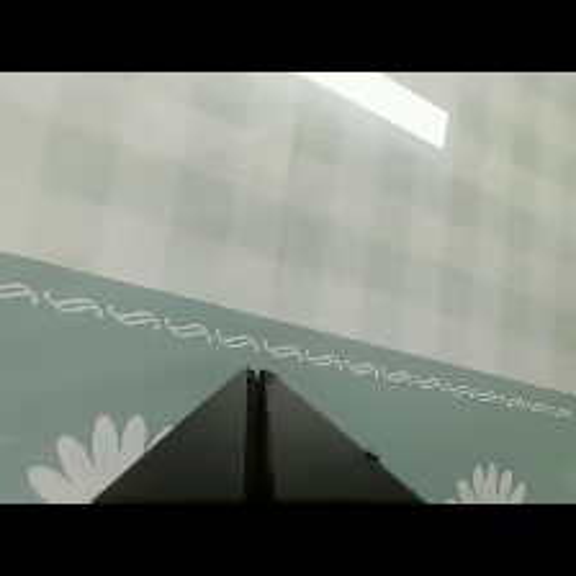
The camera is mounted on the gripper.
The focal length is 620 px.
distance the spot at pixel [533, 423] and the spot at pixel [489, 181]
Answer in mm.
217 mm
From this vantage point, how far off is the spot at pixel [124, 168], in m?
0.355 m
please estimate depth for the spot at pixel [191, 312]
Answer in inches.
14.6 in
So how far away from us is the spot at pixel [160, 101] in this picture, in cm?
37.3 cm
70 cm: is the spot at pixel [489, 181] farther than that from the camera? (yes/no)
no
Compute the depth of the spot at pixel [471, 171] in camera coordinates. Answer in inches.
20.9 in
